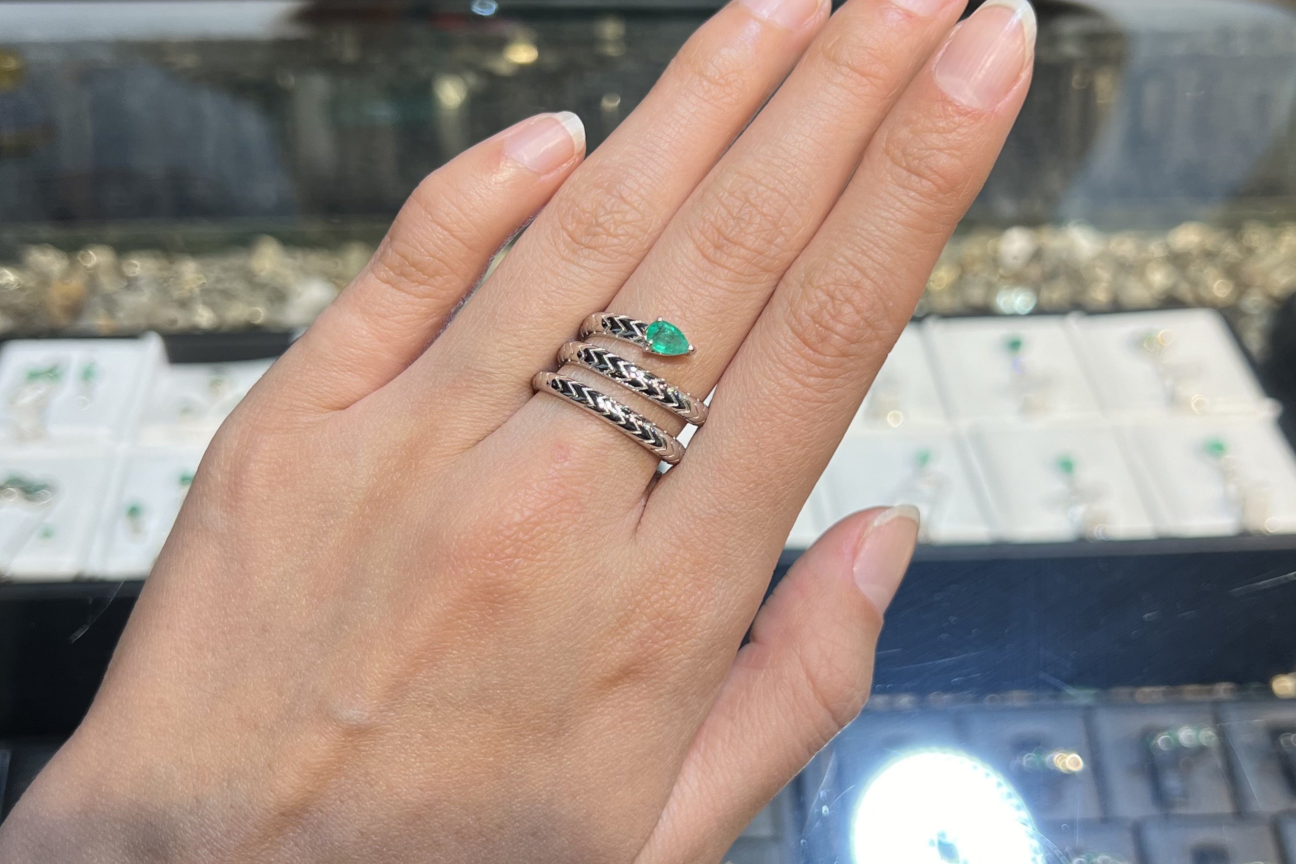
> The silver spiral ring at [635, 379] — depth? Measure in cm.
19.6 cm
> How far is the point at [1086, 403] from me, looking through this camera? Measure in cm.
28.0 cm
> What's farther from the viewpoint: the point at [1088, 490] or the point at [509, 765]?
the point at [1088, 490]
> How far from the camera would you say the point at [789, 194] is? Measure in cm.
20.3 cm
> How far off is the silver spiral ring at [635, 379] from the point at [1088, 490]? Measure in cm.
10.2 cm
